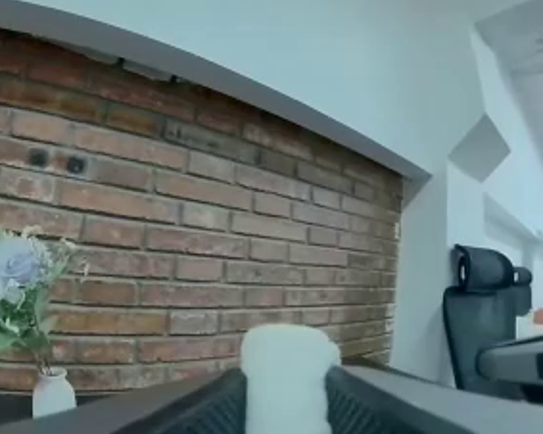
**I'm trying to tell which is farther from the camera, pixel (x=459, y=252) or pixel (x=263, y=41).**
pixel (x=459, y=252)

**Quick one: depth of pixel (x=434, y=27)? Give it in inches. Just the number.**
40.2

**For this image, determine the depth of pixel (x=488, y=250). Give it in inches. Just the number.**
36.2

